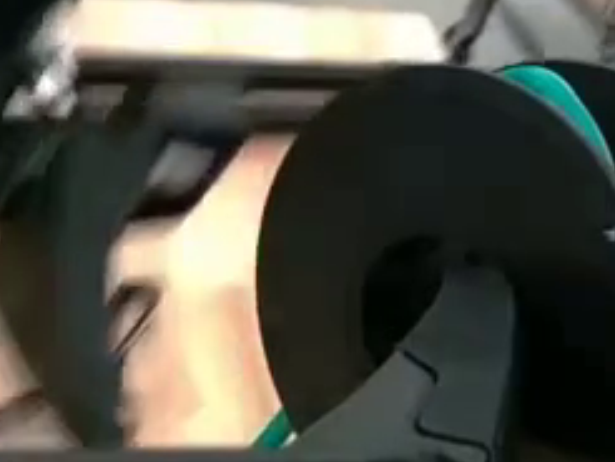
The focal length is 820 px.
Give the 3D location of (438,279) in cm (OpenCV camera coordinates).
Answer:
(1.7, 0.6, 10.3)

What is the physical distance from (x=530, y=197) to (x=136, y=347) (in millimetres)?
395

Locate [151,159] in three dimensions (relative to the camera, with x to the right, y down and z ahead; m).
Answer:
(-0.041, -0.020, 0.232)

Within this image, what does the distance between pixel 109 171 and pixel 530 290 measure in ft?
0.485

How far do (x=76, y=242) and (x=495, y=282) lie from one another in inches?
5.55

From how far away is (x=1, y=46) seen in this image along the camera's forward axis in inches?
8.19

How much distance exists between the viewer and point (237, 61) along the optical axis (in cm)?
63.9

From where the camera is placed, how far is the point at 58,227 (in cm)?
20.7

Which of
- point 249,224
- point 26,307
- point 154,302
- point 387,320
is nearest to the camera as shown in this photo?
point 387,320

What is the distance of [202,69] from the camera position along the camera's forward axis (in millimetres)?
624

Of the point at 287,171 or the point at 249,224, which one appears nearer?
the point at 287,171

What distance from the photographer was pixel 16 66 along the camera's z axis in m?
0.211

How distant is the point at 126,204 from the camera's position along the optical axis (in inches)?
8.64

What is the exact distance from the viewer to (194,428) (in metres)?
0.433

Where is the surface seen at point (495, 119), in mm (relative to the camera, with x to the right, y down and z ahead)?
(21, -13, 90)

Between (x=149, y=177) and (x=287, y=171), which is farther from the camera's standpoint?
(x=149, y=177)

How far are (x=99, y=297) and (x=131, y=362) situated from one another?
25.7 cm

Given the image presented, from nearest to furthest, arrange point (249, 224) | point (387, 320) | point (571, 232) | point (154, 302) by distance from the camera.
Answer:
point (571, 232) → point (387, 320) → point (154, 302) → point (249, 224)

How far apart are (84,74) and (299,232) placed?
1.670 ft

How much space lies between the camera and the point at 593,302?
0.274 ft

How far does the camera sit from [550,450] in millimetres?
91

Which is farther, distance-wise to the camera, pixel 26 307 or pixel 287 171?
pixel 26 307

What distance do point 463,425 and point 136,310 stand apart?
0.427 metres
